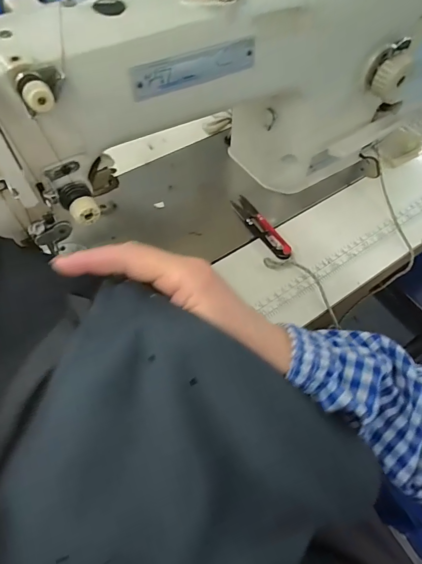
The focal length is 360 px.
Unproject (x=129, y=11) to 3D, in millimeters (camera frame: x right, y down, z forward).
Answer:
(-55, -181, 244)

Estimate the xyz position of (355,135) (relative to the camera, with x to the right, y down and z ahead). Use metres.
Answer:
(0.172, -0.173, 0.433)

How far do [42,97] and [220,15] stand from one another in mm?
143

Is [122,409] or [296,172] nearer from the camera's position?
[122,409]

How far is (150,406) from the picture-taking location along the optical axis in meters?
0.240

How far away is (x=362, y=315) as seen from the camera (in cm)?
121.4

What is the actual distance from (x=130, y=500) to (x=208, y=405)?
0.319ft

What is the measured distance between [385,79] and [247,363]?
0.329 meters

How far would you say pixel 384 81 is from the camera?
0.368 meters

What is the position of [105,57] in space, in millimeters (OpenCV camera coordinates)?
(-68, -144, 234)

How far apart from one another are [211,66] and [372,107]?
0.843 ft

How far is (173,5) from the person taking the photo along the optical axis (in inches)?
9.85

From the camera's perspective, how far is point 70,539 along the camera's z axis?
251mm

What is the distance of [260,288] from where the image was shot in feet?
1.271

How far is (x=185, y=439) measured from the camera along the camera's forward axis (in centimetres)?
24.6

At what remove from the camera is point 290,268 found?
40.0cm

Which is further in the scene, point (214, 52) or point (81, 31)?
point (214, 52)

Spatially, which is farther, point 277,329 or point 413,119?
point 413,119

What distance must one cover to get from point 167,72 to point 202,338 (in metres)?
0.190

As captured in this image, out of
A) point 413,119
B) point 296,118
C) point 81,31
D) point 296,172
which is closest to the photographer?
point 81,31

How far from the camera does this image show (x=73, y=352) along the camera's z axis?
23.7 centimetres

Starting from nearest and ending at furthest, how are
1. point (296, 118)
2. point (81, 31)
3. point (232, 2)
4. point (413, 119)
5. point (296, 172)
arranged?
point (81, 31) → point (232, 2) → point (296, 118) → point (296, 172) → point (413, 119)

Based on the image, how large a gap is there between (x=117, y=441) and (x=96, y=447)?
1.4 cm
